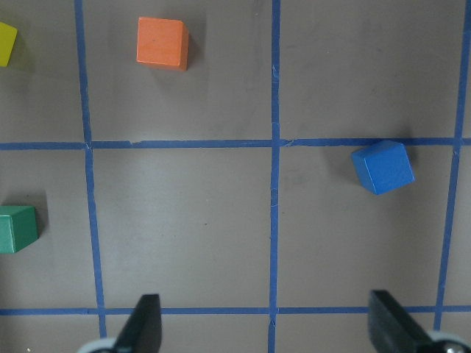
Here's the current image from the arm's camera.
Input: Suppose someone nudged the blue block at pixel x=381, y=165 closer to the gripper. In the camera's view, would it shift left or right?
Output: Left.
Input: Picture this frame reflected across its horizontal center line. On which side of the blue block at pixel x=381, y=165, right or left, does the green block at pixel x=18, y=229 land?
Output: Left.
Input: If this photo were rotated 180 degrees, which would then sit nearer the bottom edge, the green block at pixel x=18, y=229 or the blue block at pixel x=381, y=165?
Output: The blue block.
